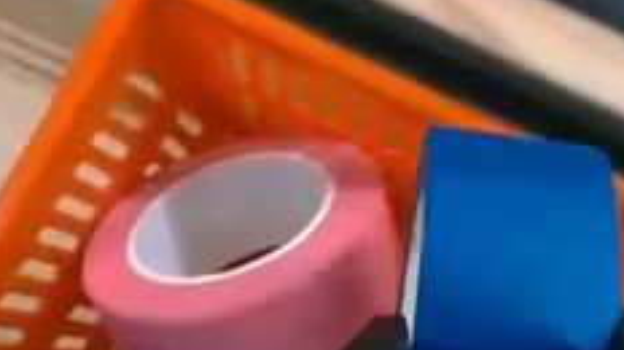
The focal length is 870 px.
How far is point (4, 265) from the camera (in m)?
0.160
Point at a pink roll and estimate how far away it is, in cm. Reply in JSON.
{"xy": [240, 262], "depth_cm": 16.8}
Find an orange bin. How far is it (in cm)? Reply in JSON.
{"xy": [197, 74], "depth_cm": 18.2}
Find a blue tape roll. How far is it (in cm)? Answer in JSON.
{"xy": [515, 297], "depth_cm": 9.9}
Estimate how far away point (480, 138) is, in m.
0.117
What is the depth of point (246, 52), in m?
0.169
